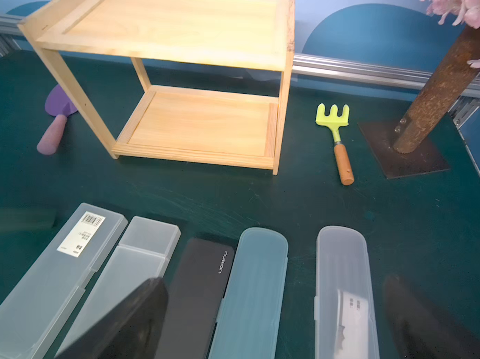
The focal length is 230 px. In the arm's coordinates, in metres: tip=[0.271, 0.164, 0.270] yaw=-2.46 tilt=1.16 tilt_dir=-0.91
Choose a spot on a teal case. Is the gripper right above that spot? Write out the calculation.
Teal case: at (241, 358)
Spot straight below the gripper: (259, 345)
Gap right in the image ≈ -0.021 m
Gap up in the image ≈ -0.012 m
Image right, in the arm's axes = (cos(yaw), sin(yaw)) = (cos(-2.46), sin(-2.46)) = (-0.777, -0.630)
Image up, in the arm's axes = (-sin(yaw), cos(yaw)) = (0.630, -0.777)
Move = gap right × image right + gap up × image up = -0.021 × (-0.777, -0.630) + (-0.012) × (0.630, -0.777) = (0.009, 0.023) m
New position = tip + move = (0.271, 0.164) + (0.009, 0.023) = (0.280, 0.187) m
Length of the move = √(0.009² + 0.023²) = 0.025 m
Lined up (within 0.02 m)? 0.025 ≥ 0.02, so no
